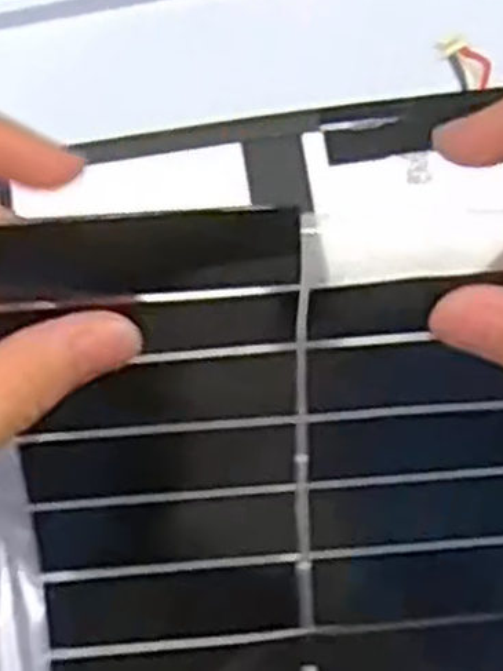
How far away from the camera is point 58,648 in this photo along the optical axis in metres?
0.28

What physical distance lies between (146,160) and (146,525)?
4.40 inches

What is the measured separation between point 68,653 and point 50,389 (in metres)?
0.09

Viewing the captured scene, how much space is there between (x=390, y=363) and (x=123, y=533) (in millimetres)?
85

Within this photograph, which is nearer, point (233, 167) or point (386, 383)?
point (386, 383)

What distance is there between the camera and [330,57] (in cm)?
38.7

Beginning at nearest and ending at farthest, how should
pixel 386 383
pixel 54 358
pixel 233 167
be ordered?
pixel 54 358
pixel 386 383
pixel 233 167

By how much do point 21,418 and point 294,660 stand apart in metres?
0.12

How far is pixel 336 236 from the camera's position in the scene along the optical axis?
0.32 m

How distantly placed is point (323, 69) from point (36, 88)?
108 millimetres

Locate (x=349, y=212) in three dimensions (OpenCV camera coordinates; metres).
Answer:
(0.030, -0.038, 0.324)

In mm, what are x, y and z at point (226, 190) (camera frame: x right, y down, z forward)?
(-8, -45, 322)

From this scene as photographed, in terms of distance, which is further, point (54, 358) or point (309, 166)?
point (309, 166)

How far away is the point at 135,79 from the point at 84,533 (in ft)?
0.58

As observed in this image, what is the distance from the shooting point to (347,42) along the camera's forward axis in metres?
0.39

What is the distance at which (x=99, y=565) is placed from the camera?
27.7cm

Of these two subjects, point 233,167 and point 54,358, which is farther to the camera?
point 233,167

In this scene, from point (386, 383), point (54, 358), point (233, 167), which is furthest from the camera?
point (233, 167)

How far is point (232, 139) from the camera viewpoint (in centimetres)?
32.7

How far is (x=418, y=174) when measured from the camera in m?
0.33

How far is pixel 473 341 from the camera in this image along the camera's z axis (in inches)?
9.34

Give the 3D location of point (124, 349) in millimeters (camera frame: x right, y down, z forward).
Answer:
(-28, 3, 228)

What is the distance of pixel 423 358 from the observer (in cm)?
25.8
